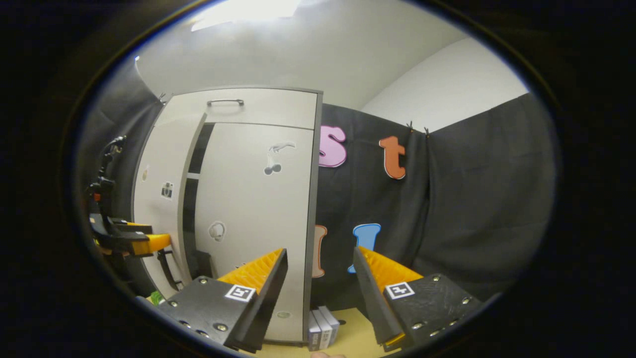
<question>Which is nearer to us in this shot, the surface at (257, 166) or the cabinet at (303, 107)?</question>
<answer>the surface at (257, 166)</answer>
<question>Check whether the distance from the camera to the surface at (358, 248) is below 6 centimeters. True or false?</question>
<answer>false</answer>
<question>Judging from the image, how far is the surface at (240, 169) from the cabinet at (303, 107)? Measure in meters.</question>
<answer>0.254 meters</answer>
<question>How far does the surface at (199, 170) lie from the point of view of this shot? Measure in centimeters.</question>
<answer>29.6 centimeters</answer>
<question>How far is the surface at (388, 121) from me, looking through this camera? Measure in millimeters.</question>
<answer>876 millimeters</answer>
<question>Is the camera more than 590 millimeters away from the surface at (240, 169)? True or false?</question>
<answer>false</answer>
